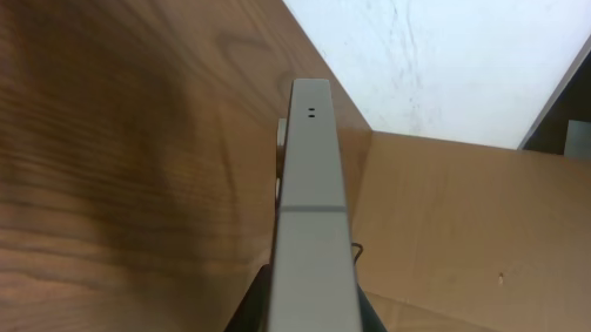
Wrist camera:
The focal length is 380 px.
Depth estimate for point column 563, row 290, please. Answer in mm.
774

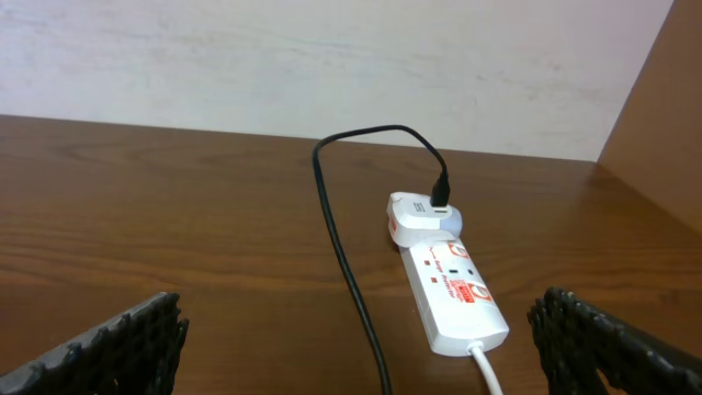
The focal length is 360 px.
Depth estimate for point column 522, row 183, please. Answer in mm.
546

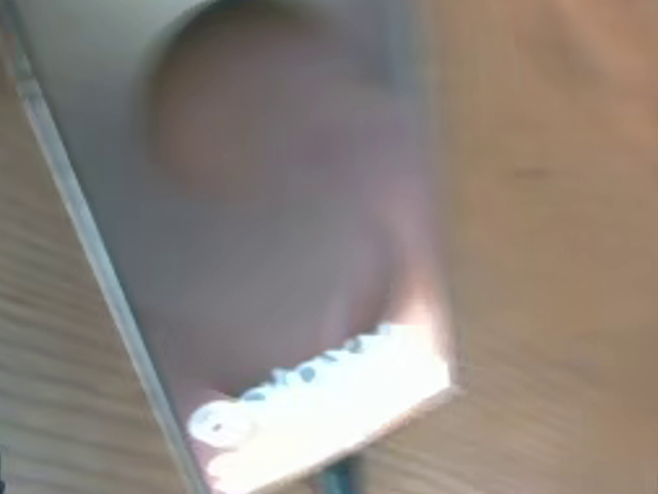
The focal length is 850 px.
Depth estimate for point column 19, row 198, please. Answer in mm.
170

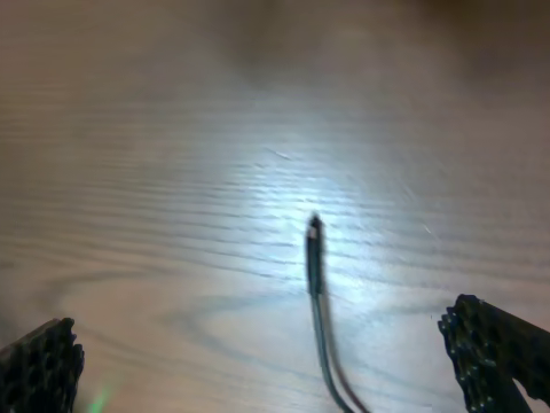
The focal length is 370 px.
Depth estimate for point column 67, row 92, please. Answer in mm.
187

